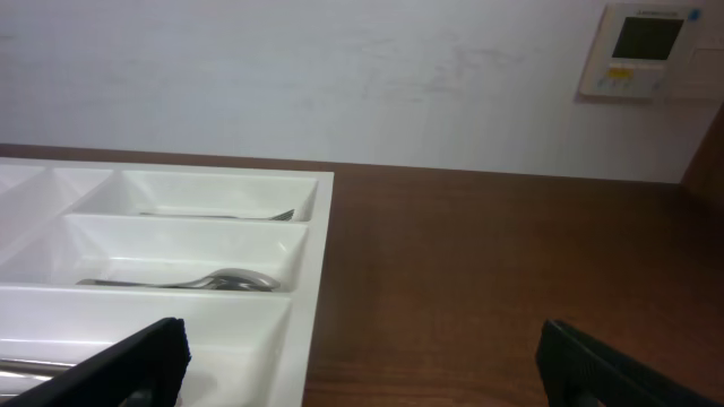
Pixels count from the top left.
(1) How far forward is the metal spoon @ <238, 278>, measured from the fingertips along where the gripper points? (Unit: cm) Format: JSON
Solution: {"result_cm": 22.2}
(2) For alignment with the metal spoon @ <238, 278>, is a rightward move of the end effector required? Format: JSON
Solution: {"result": false}
